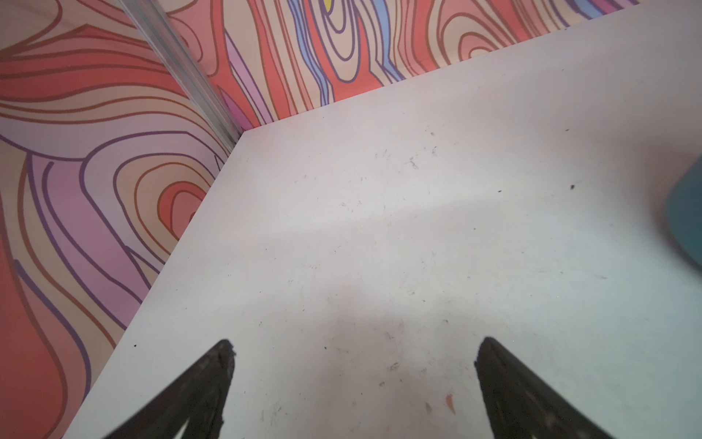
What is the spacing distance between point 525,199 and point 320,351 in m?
0.193

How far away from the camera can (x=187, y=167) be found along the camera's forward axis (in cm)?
42.5

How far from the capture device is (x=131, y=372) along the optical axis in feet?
0.710

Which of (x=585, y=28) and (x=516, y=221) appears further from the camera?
(x=585, y=28)

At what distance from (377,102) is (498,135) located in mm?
193

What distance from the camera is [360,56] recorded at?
422mm

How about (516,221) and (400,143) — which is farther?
(400,143)

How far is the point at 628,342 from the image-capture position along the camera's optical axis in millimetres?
128

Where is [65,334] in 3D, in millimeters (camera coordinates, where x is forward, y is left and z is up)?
(256, 301, -116)

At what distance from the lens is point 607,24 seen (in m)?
0.320

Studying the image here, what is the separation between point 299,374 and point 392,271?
3.73 inches

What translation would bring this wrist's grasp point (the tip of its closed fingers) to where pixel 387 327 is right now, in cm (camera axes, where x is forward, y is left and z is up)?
(7.6, -2.4, -2.2)

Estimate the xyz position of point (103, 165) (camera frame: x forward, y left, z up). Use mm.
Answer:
(310, 316, 59)

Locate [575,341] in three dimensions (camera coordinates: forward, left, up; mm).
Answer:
(135, -122, -64)

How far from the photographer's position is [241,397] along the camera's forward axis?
17.3 cm

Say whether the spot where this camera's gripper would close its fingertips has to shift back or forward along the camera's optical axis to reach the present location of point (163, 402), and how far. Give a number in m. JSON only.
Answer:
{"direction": "back", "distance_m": 0.027}

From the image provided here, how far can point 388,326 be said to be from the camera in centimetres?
17.1

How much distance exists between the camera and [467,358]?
0.477 feet

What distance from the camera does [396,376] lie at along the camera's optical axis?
151mm

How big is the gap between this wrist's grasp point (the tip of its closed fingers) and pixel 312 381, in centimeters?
9.2

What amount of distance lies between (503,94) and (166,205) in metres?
0.493

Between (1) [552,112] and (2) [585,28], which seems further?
(2) [585,28]

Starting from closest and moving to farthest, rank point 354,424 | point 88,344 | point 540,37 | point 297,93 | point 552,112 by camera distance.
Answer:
point 354,424
point 552,112
point 88,344
point 540,37
point 297,93

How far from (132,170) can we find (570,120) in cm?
52.7

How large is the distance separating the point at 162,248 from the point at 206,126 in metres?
0.238

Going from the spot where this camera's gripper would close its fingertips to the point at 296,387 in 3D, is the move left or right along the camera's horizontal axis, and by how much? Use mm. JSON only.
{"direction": "left", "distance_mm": 38}

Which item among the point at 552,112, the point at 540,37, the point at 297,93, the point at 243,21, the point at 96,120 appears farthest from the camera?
the point at 297,93
